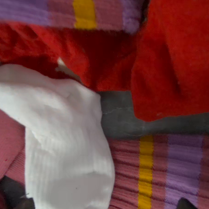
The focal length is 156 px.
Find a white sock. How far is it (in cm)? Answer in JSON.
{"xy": [67, 153], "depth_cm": 10.6}
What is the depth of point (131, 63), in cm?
10.3
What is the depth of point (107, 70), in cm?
10.5
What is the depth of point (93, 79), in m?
0.106
